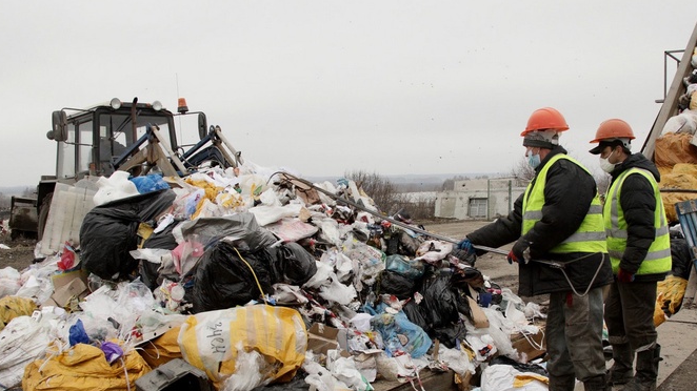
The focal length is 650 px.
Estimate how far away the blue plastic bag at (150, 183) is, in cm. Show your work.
Opposite edges: (135, 187), (167, 182)
Real size ≈ 31.3 cm
Apparent size = √((167 − 135)² + (187 − 182)²) = 32 px
Distance from the camera = focal length × real size / apparent size = 650 × 31.3 / 32 = 635.8 cm
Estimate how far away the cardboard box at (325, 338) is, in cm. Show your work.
Opposite edges: (307, 340), (338, 340)
Real size ≈ 21.1 cm
Apparent size = 338 − 307 = 31 px
Distance from the camera = focal length × real size / apparent size = 650 × 21.1 / 31 = 442.4 cm
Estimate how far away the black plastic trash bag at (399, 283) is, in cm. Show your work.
Opposite edges: (377, 279), (415, 291)
Real size ≈ 34.3 cm
Apparent size = √((415 − 377)² + (291 − 279)²) = 40 px
Distance from the camera = focal length × real size / apparent size = 650 × 34.3 / 40 = 557.4 cm
